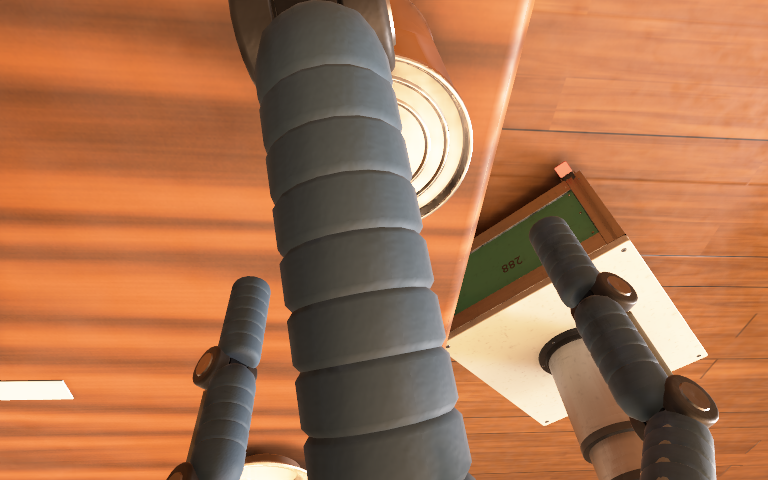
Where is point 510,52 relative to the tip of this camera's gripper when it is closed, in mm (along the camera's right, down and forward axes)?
(63, -72, 57)

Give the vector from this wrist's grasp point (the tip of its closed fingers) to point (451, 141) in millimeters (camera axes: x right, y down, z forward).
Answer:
(24, -15, -11)

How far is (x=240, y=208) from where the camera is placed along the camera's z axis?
0.280 metres

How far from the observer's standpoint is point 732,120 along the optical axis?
45.39 inches

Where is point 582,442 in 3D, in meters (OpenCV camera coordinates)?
(0.415, 0.423, 0.994)

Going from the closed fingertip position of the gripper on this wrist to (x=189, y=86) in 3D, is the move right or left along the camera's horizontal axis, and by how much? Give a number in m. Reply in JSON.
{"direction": "left", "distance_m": 0.094}

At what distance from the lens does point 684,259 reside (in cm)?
145.2

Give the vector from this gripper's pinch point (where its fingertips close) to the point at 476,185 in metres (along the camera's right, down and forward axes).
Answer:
(0.056, -0.013, 0.106)

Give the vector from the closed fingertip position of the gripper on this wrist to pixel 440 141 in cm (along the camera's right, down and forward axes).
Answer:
(2.1, -1.4, -1.2)

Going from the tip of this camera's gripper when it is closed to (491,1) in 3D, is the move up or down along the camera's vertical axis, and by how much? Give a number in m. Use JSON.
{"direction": "up", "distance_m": 0.089}

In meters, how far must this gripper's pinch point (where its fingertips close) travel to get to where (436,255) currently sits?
0.147

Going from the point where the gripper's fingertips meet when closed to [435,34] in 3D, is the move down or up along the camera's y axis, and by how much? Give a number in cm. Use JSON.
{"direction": "up", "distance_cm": 7.7}

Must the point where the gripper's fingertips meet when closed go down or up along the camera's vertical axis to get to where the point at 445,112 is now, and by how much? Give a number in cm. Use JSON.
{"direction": "up", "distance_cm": 2.3}

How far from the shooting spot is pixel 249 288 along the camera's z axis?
0.190m

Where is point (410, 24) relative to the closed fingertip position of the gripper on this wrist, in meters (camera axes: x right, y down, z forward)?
(0.011, -0.061, 0.003)

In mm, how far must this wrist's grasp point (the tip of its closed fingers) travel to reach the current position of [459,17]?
101

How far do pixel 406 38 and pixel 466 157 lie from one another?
4.5 centimetres

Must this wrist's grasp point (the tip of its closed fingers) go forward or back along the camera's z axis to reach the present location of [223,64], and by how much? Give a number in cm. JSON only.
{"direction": "forward", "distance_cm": 5.1}
